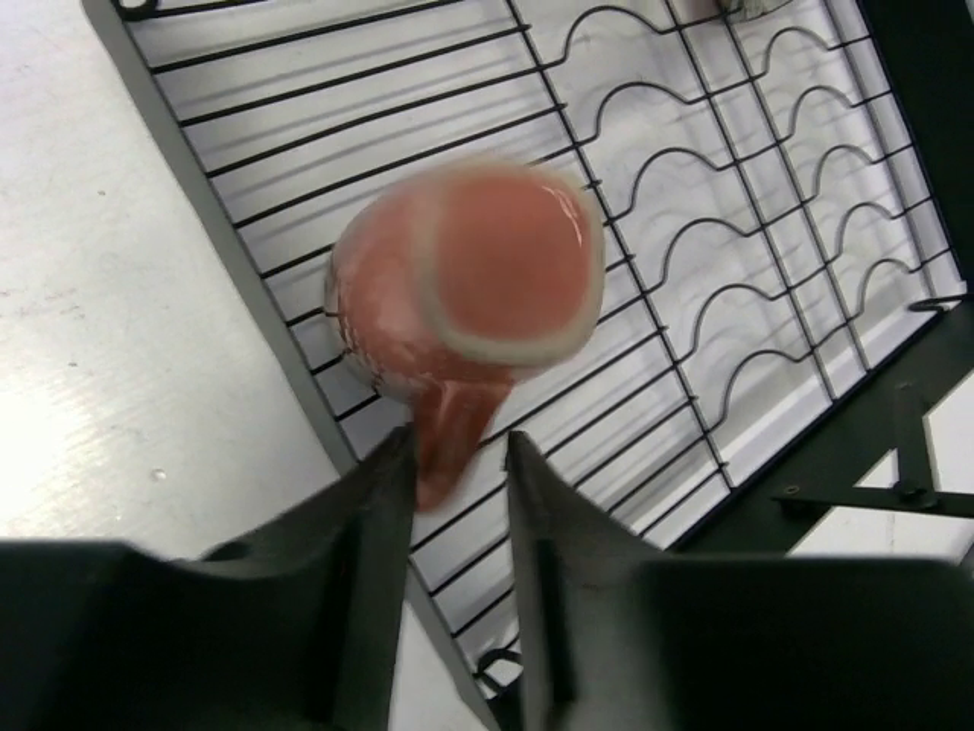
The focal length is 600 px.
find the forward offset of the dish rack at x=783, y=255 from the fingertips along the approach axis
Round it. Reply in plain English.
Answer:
Along the tool axis, the dish rack sits beyond the tool tip by 16 centimeters.
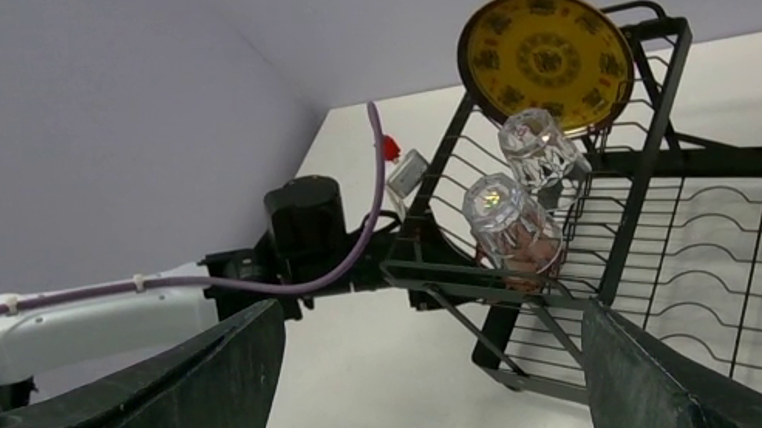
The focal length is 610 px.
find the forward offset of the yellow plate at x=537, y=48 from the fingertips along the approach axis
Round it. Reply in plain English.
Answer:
Along the tool axis, the yellow plate sits beyond the tool tip by 37 centimeters.
